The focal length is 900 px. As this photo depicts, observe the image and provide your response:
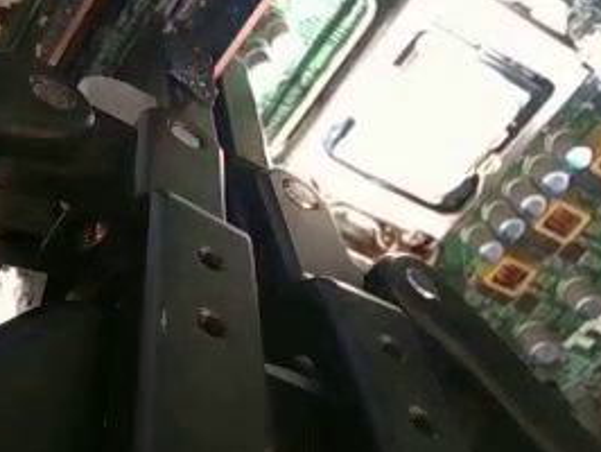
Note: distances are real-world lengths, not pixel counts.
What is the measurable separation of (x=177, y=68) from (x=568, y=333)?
0.502 feet

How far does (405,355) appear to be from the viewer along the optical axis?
0.327ft

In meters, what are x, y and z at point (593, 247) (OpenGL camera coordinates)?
(0.071, -0.005, -0.237)

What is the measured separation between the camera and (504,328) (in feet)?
0.81

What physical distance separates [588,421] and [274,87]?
146 millimetres

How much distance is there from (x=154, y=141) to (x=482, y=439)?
0.05 metres

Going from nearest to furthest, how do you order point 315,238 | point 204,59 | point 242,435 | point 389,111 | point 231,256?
1. point 242,435
2. point 231,256
3. point 315,238
4. point 204,59
5. point 389,111

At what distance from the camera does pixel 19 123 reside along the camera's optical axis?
98 mm

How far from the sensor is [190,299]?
0.285 feet

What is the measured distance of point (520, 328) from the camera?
249mm

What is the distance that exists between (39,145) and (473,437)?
0.195 ft

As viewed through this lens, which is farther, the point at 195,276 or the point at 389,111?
the point at 389,111

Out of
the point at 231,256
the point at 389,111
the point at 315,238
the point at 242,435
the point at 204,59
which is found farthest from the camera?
the point at 389,111

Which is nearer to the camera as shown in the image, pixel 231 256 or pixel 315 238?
pixel 231 256

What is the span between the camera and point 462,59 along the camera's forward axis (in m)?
0.19

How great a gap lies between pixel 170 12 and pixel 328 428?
9.5cm

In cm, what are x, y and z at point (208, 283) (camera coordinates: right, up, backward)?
(-0.9, -0.6, -9.1)

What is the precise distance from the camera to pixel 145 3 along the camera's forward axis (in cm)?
16.1

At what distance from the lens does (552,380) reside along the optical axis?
26.4 cm

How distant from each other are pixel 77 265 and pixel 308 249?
3.0cm

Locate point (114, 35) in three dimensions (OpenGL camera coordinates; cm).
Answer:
(-3.4, 3.5, -16.0)

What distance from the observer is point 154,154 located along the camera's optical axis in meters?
0.11
